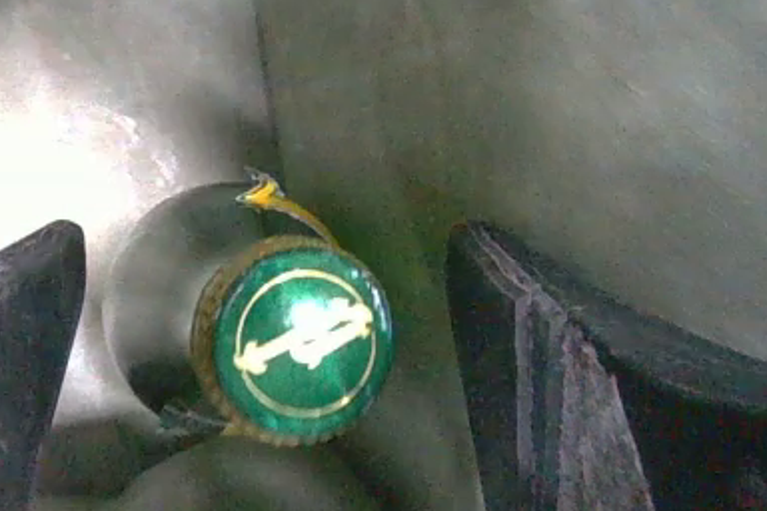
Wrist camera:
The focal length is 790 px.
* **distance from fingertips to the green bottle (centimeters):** 5
